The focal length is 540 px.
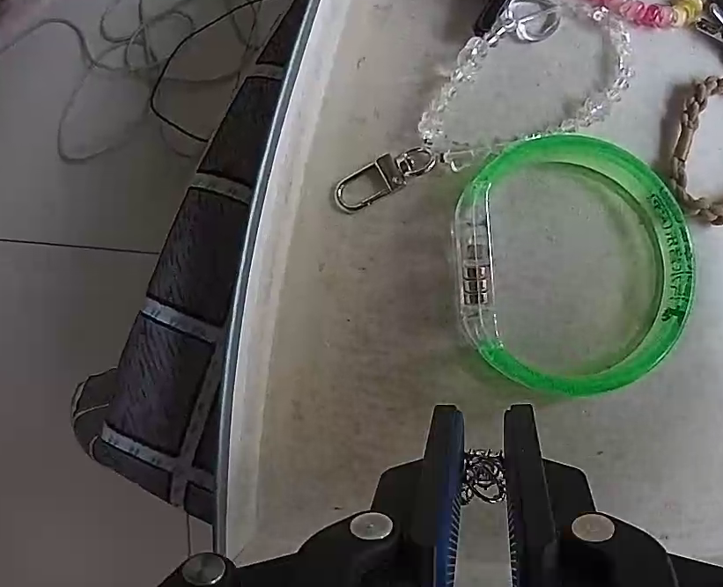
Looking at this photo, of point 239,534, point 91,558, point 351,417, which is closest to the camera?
point 239,534

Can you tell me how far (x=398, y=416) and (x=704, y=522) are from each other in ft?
0.36

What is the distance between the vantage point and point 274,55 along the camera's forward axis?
0.18 metres

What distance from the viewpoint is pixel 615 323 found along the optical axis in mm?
154

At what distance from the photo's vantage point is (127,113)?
78.3cm

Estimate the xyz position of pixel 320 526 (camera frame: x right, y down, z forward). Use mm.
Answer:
(-15, 70, 154)

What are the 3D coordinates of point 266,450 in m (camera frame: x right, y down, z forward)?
(-0.030, 0.046, 0.157)

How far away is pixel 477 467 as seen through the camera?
4.99 inches

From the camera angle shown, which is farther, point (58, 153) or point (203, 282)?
point (58, 153)

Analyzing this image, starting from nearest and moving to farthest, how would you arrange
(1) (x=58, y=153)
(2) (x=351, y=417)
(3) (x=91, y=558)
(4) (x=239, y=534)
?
1. (4) (x=239, y=534)
2. (2) (x=351, y=417)
3. (3) (x=91, y=558)
4. (1) (x=58, y=153)

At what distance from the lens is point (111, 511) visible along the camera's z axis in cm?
72.3

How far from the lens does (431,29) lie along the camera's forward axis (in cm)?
17.2

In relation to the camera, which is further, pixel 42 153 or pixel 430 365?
pixel 42 153

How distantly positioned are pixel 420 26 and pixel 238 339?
0.12 m

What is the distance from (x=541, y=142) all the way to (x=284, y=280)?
0.09 metres

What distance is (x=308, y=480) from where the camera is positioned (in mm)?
156

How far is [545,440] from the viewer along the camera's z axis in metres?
0.15

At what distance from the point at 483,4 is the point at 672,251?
10.9cm

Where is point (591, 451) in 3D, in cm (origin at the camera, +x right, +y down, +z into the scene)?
(6.9, 4.9, 15.1)

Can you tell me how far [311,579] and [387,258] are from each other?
106mm

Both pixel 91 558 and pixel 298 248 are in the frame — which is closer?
pixel 298 248

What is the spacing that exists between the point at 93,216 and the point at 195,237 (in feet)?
2.33

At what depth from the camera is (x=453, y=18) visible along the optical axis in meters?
0.17
